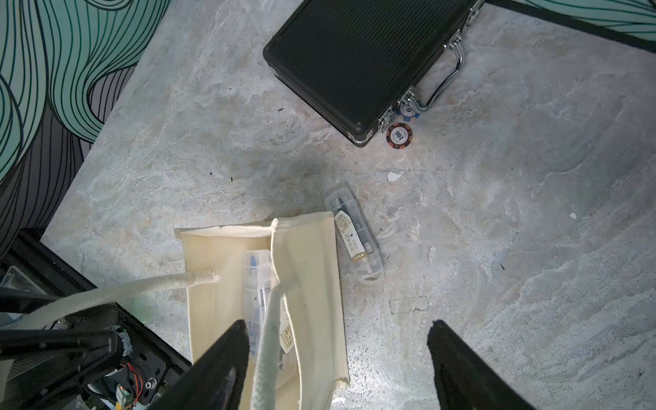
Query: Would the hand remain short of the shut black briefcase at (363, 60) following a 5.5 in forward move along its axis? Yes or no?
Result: Yes
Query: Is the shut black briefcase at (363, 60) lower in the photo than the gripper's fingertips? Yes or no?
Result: No
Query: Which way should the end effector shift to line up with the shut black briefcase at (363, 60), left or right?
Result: Right
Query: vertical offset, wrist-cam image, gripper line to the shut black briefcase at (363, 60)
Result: Up 4.4 in
